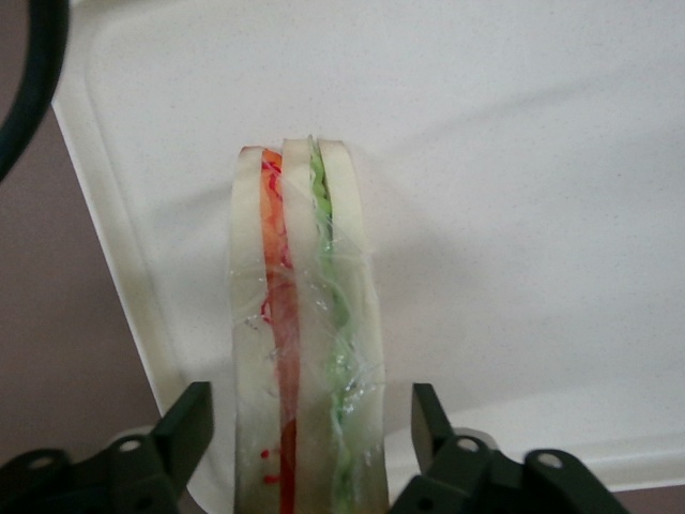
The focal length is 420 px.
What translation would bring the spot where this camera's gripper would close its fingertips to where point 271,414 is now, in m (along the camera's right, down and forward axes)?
(-0.012, -0.003, -0.029)

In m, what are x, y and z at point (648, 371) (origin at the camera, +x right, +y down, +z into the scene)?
(0.141, 0.051, 0.192)

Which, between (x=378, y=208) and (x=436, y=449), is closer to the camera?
(x=436, y=449)

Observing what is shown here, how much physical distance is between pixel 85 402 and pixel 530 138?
0.860ft

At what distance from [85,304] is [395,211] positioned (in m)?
0.166

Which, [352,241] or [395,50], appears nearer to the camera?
[352,241]

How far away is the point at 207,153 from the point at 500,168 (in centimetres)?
13.0

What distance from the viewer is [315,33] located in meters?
0.172

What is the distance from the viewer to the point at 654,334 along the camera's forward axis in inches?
7.41

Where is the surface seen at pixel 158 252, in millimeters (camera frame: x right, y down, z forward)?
(-90, -5, 200)

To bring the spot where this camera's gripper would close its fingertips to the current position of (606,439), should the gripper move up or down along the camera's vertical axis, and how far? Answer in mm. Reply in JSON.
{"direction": "down", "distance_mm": 34}

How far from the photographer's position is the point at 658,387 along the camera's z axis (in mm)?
194

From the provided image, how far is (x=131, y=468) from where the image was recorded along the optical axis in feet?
0.321

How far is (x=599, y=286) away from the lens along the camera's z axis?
0.608 feet

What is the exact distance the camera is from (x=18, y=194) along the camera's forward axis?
0.667 ft

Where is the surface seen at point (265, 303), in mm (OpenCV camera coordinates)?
(-26, 13, 135)

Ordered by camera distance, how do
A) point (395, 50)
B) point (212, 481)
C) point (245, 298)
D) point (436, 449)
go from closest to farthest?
1. point (436, 449)
2. point (245, 298)
3. point (395, 50)
4. point (212, 481)

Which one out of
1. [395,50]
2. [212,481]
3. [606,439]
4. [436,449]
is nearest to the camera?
[436,449]

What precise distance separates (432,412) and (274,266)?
68mm

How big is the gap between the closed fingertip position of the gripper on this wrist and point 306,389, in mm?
35

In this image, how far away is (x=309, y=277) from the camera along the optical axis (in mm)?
139

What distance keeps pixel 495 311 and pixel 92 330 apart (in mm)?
204

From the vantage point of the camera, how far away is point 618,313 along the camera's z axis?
187 mm

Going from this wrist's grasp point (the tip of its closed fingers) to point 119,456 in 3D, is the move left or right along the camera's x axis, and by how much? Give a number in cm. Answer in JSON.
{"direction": "left", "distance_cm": 4.5}

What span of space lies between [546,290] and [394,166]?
0.292 feet

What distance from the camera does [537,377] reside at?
7.79 inches

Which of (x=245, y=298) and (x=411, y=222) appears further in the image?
(x=411, y=222)
